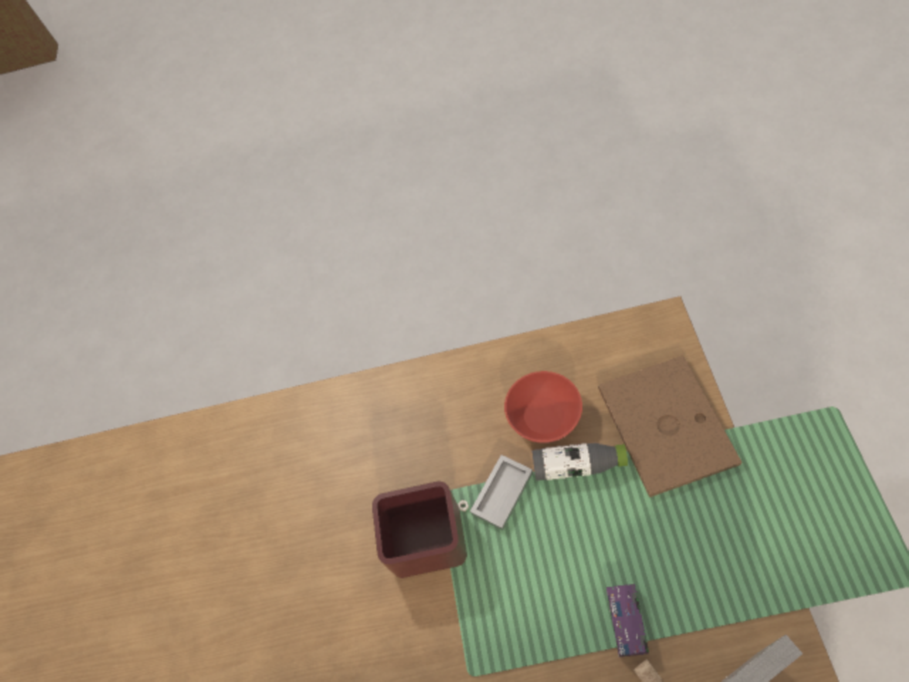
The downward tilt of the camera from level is 59°.
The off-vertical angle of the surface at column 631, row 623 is 90°.
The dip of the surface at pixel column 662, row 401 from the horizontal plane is 0°.
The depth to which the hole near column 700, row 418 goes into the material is 0.7 centimetres.
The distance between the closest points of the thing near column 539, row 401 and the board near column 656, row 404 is 4.0 centimetres.
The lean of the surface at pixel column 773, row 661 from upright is 90°.
